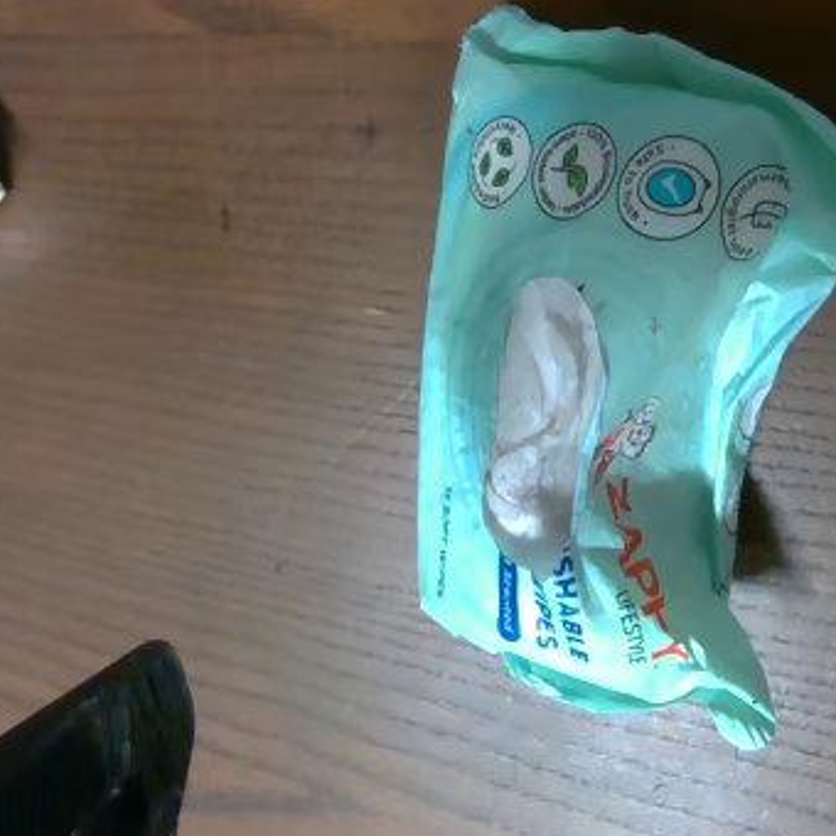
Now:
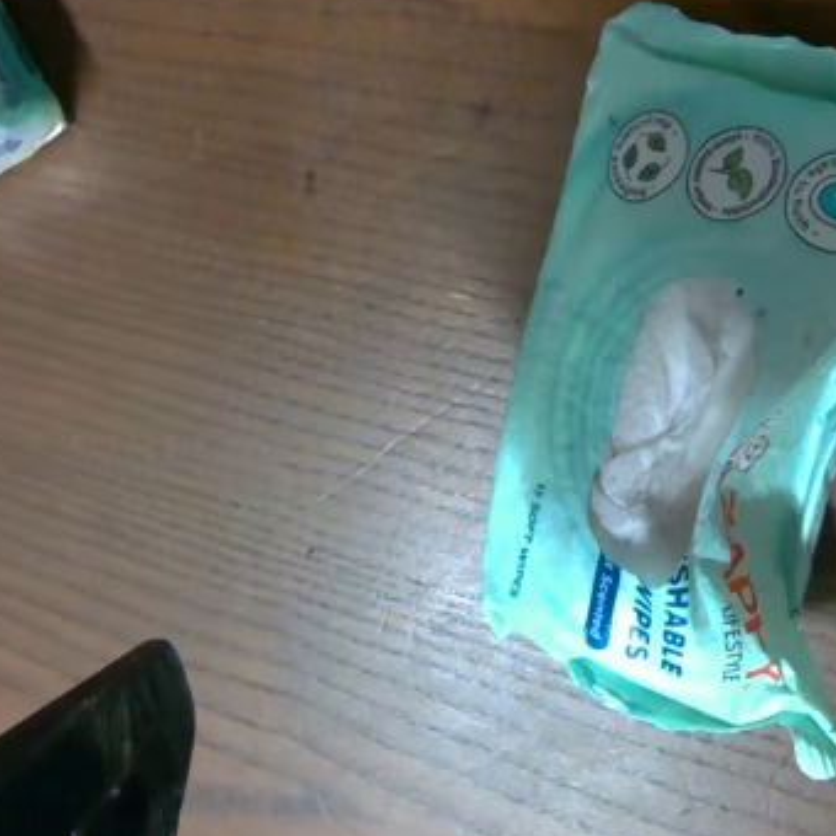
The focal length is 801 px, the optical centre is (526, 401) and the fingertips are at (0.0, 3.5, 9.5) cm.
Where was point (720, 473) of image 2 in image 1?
[595, 464]
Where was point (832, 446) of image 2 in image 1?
[730, 421]
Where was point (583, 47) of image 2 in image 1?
[450, 58]
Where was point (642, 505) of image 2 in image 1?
[534, 500]
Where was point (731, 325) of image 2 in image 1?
[588, 319]
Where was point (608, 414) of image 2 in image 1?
[491, 416]
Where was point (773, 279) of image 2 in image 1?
[612, 271]
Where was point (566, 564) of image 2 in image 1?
[475, 562]
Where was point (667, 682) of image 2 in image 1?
[581, 668]
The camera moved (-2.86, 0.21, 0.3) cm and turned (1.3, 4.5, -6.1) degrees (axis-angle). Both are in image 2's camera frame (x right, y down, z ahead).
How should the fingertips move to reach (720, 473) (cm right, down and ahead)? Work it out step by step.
In image 1: (595, 464)
Lens distortion: small
With the camera's turn undone = (595, 464) rotated by (-1.3, -4.5, 6.1) degrees = (524, 486)
Parallax in x = 524 - 720 = -196 px
Pixels from centre = 524 - 526 = -2 px
Depth = (focal length * move right - pixels from centre * move ahead) / parallax = (801 * (-2.86) - (-2) * 0.3) / (-196) = (-2290.86 - (-0.6)) / (-196) = -2290.26 / (-196) = 11.7 cm
Right of the camera = (x - centre x) * depth / focal length = (720 - 526) * 11.7 / 801 = 2.8 cm
Down from the camera = (y - centre y) * depth / focal length = (473 - 401) * 11.7 / 801 = 1.1 cm
From the fingertips = (right, down, depth) - fingertips = (2.8, 1.1, 11.7) - (0.0, 3.5, 9.5) = (2.8, -2.4, 2.2) cm
Would the fingertips close on that exact spot? no
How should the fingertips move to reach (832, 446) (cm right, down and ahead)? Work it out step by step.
In image 1: (730, 421)
Lens distortion: small
With the camera's turn undone = (730, 421) rotated by (-1.3, -4.5, 6.1) degrees = (660, 457)
Parallax in x = 660 - 832 = -172 px
Pixels from centre = 660 - 526 = 134 px
Depth = (focal length * move right - pixels from centre * move ahead) / parallax = (801 * (-2.86) - 134 * 0.3) / (-172) = (-2290.86 - 40.2) / (-172) = -2331.06 / (-172) = 13.6 cm
Right of the camera = (x - centre x) * depth / focal length = (832 - 526) * 13.6 / 801 = 5.2 cm
Down from the camera = (y - centre y) * depth / focal length = (446 - 401) * 13.6 / 801 = 0.8 cm
From the fingertips = (right, down, depth) - fingertips = (5.2, 0.8, 13.6) - (0.0, 3.5, 9.5) = (5.2, -2.7, 4.1) cm
Would the fingertips close on that exact spot? no
